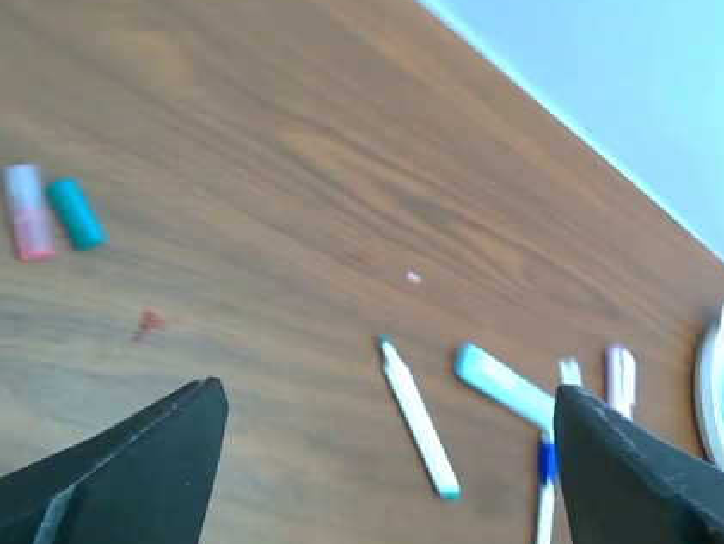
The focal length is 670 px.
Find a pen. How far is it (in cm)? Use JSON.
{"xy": [399, 377], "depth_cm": 40.6}
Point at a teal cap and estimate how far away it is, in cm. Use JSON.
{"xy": [74, 210], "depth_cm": 28.9}
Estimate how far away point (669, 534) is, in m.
0.08
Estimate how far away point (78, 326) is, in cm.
29.0
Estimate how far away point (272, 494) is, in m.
0.34
